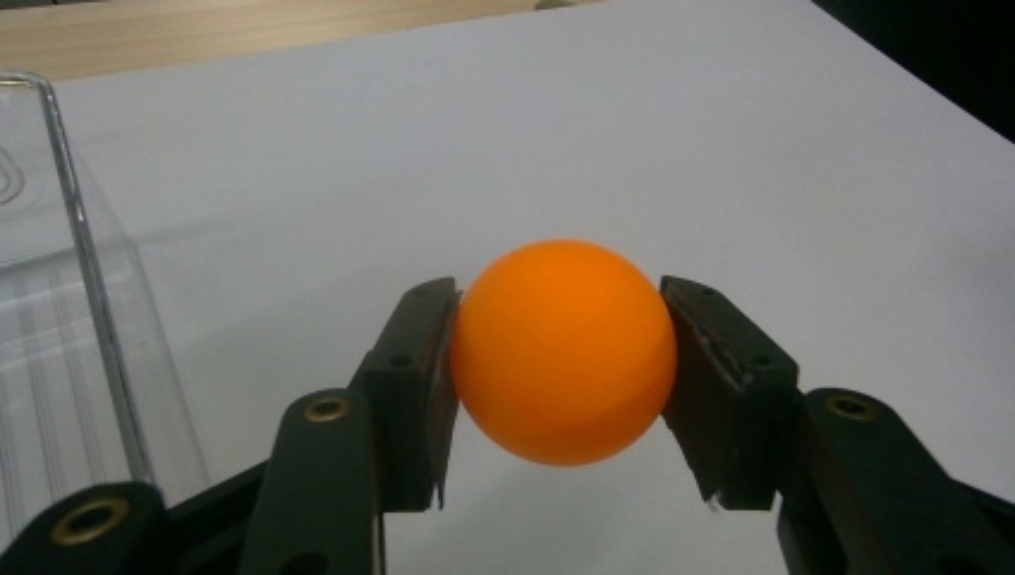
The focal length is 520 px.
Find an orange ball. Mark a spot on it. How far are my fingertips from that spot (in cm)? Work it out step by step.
Where the fingertips would meet: at (552, 322), depth ≈ 11.4 cm
Orange ball: at (566, 339), depth ≈ 6.9 cm
Forward = object depth - fingertip depth = 6.9 - 11.4 = -4.5 cm
Right of the fingertips ≈ -0.2 cm
Down from the fingertips ≈ -0.1 cm
Distance = √(forward² + right² + down²) = √((-4.5)² + (-0.2)² + (-0.1)²) = 4.5 cm
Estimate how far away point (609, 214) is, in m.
0.276
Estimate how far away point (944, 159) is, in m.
0.380
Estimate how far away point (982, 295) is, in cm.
30.2
